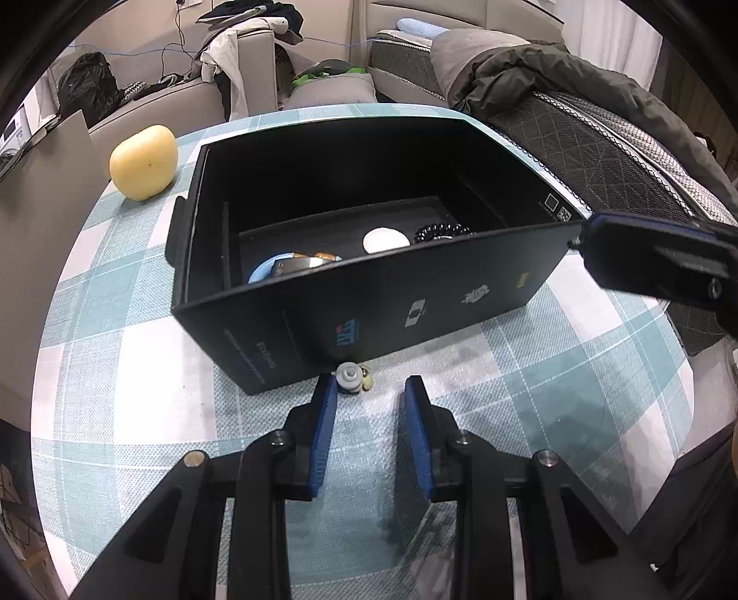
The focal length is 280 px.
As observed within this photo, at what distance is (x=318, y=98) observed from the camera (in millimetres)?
1020

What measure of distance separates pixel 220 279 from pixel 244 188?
0.239 feet

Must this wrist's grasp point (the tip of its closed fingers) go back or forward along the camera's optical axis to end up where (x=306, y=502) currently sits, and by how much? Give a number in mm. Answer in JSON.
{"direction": "back", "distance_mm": 32}

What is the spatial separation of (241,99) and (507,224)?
1.180m

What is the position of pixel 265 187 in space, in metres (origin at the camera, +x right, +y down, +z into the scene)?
(-0.064, -0.079, 0.155)

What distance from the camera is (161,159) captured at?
7.00 inches

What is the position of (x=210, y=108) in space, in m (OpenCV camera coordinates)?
(-0.651, -0.847, 0.797)

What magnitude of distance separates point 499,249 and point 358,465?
0.341 feet

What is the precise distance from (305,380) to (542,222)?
0.150 meters

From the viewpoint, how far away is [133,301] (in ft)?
0.468

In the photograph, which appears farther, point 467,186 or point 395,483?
point 467,186

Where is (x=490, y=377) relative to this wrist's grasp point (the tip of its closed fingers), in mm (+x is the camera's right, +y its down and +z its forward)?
(64, -2, 5)

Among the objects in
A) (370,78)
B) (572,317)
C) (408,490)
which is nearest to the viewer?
(408,490)

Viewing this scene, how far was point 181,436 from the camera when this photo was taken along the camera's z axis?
0.346ft

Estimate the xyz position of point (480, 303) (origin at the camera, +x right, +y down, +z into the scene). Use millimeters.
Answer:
(54, -6, 129)

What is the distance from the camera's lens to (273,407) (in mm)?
120

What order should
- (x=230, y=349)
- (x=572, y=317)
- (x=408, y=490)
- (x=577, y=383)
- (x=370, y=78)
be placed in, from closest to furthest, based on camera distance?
(x=230, y=349), (x=408, y=490), (x=577, y=383), (x=572, y=317), (x=370, y=78)

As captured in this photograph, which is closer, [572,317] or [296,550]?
[296,550]

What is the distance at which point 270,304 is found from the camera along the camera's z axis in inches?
2.92

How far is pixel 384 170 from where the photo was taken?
17.7cm

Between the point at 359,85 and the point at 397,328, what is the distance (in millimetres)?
1471

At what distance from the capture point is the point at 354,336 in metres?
0.108

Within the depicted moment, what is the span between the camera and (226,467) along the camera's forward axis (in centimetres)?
6.6

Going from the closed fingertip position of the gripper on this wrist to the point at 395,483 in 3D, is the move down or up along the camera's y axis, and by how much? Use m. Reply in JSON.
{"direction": "down", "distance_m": 0.037}

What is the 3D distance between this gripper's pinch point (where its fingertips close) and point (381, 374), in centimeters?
1.0

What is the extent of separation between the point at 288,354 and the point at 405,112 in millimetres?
418
